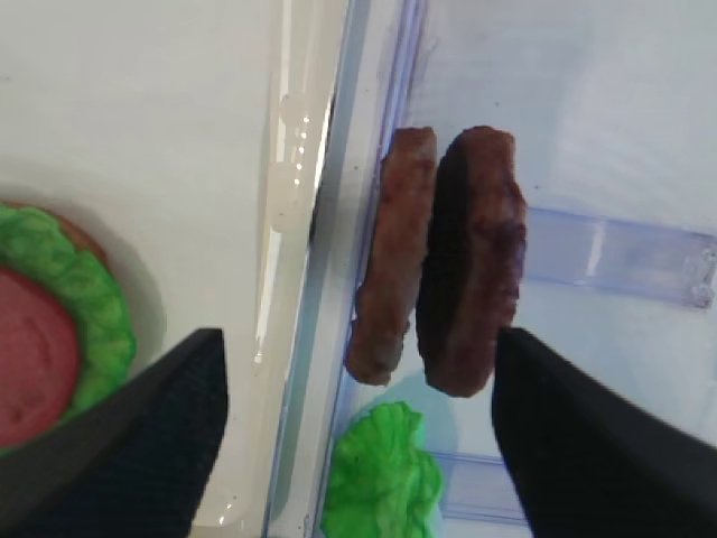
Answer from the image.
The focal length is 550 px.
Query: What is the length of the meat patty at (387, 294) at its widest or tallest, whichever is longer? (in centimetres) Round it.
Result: 8 cm.
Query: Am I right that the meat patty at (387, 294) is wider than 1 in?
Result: No.
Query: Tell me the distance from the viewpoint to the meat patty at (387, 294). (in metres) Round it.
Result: 0.15 m.
